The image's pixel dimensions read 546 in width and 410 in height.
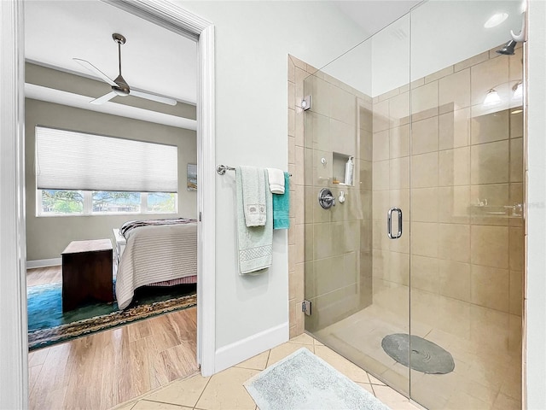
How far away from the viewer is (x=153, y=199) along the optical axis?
4.78m

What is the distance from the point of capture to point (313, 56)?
192 cm

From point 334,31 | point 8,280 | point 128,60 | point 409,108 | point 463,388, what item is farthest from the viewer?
point 128,60

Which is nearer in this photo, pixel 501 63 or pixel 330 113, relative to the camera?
pixel 501 63

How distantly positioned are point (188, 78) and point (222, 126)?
246 cm

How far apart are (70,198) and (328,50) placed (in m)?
4.49

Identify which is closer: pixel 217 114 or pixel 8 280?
pixel 8 280

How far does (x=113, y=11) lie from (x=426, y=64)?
2588mm

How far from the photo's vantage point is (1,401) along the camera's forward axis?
0.92 metres

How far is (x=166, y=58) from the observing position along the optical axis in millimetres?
2885

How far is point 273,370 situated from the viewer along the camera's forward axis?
4.69ft

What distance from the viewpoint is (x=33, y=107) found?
141 inches

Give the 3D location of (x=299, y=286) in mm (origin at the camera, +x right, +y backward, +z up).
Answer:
(198, -1817, -619)

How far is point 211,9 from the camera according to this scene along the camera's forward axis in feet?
4.62

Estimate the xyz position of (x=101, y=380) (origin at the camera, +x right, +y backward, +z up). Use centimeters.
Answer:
(-99, -137, -100)

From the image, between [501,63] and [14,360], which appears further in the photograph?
[501,63]

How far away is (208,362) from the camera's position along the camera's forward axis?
1.40 metres

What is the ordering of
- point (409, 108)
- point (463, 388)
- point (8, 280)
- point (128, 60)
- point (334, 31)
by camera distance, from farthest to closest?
point (128, 60), point (334, 31), point (409, 108), point (463, 388), point (8, 280)

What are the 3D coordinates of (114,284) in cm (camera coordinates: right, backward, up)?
(-195, -296, -99)

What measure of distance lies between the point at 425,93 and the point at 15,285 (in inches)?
89.8

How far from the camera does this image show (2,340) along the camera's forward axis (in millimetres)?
911

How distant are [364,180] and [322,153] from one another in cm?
37

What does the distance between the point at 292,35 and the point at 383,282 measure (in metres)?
1.95
